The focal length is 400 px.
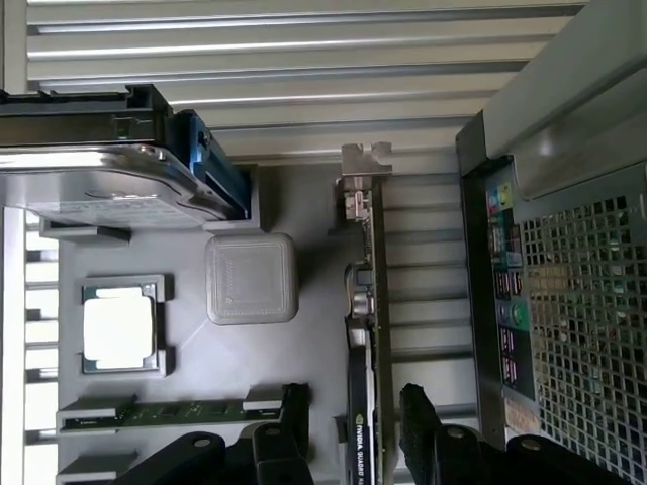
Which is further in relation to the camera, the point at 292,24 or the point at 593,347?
the point at 292,24

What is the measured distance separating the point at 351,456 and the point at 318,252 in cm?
12.6

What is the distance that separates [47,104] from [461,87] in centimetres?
25.5

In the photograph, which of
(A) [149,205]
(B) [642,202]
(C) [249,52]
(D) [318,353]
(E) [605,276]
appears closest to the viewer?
(B) [642,202]

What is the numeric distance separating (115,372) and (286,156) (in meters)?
0.180

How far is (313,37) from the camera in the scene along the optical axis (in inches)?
11.20

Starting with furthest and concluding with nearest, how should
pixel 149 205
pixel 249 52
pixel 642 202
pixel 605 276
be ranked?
pixel 249 52 → pixel 149 205 → pixel 605 276 → pixel 642 202

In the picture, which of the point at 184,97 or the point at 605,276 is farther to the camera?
the point at 184,97

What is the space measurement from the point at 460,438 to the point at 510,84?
0.559ft

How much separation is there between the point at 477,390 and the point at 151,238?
23.5 centimetres

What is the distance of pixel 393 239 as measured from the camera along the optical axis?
275 mm

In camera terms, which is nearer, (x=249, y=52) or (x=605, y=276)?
(x=605, y=276)

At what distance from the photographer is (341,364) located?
0.263 meters

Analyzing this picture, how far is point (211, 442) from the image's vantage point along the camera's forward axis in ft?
0.299

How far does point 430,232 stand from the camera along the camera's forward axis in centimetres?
27.5

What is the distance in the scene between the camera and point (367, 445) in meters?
0.184

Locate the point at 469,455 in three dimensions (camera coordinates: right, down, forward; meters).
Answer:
(0.032, 0.045, 0.086)

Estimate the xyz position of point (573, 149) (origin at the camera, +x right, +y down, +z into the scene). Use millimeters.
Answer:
(108, -42, 169)

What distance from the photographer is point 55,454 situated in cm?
26.2

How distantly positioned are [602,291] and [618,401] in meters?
0.043

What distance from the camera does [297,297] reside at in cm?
12.9

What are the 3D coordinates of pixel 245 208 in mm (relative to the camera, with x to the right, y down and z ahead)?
(-45, -22, 231)

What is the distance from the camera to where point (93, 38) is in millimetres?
283
